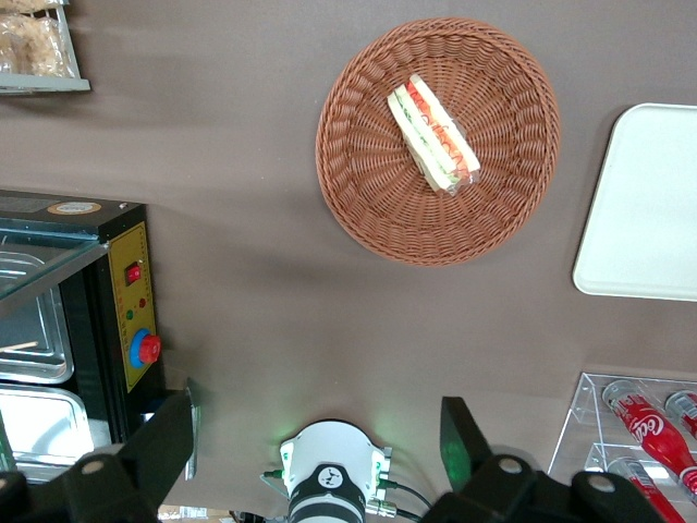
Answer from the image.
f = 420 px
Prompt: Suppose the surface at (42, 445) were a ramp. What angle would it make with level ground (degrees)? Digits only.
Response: 0

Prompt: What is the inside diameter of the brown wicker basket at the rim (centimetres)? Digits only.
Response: 27.4

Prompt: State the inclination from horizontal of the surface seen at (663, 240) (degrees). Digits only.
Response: 0

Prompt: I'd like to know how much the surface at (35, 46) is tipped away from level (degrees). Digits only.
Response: 11

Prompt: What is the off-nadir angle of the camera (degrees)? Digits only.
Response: 22

